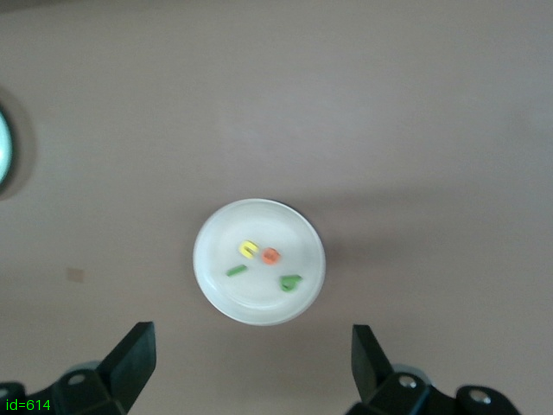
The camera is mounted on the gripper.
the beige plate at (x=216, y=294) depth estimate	0.53 m
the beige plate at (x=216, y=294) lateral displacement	left by 0.08 m
